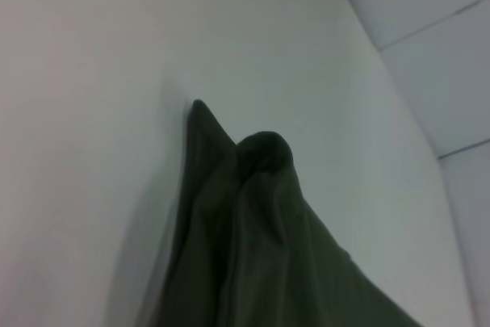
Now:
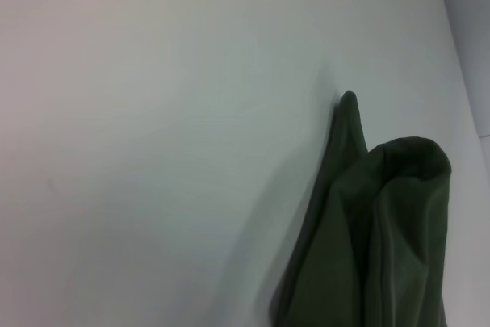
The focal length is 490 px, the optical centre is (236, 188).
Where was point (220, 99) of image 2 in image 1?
[51, 183]
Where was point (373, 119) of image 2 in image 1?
[238, 106]
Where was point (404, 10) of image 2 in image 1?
out of view
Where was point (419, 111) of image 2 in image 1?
[296, 67]
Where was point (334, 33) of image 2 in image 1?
[172, 46]
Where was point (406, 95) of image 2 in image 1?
[276, 59]
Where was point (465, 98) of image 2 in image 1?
[354, 20]
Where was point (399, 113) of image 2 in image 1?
[271, 82]
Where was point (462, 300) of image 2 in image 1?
[380, 221]
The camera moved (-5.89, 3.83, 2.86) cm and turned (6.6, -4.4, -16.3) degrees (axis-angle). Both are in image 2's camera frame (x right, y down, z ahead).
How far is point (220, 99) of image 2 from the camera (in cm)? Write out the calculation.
Same point in image 1: (51, 183)
Lens distortion: small
Corrected for the turn = (51, 183) rotated by (-6.6, 4.4, 16.3) degrees = (93, 193)
Disparity in x = 93 - 220 = -127 px
Pixels from centre = 93 - 236 = -143 px
Depth = (focal length · move right - pixels from centre · move ahead) / disparity = (490 · (-5.89) - (-143) · 2.86) / (-127) = (-2886.1 - (-408.98)) / (-127) = -2477.12 / (-127) = 19.5 cm
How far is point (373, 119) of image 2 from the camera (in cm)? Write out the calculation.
Same point in image 1: (238, 106)
Lens distortion: small
Corrected for the turn = (238, 106) rotated by (-6.6, 4.4, 16.3) degrees = (290, 171)
Disparity in x = 290 - 373 = -83 px
Pixels from centre = 290 - 236 = 54 px
Depth = (focal length · move right - pixels from centre · move ahead) / disparity = (490 · (-5.89) - 54 · 2.86) / (-83) = (-2886.1 - 154.44) / (-83) = -3040.54 / (-83) = 36.6 cm
